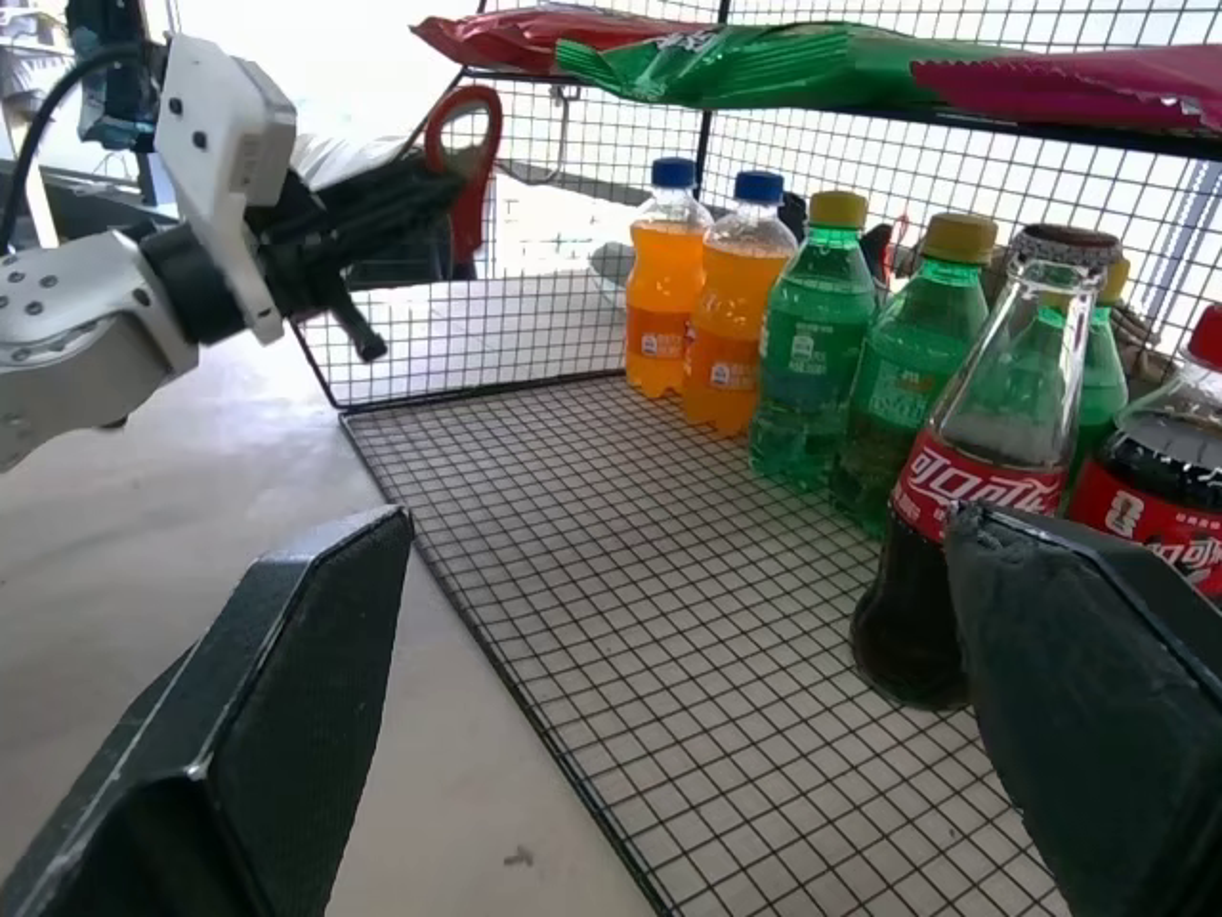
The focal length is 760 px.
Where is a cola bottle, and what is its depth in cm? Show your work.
Pixel: (995, 444)
Edge pixels: (883, 692), (1099, 233)
Span in the image = √((1099 − 883)² + (692 − 233)²) = 507 px
Physical span ≈ 18.5 cm
Depth = focal length × physical span / span in the image = 760 × 18.5 / 507 = 27.7 cm
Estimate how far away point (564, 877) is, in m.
0.230
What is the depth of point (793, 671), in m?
0.312
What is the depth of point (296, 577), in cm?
7.5
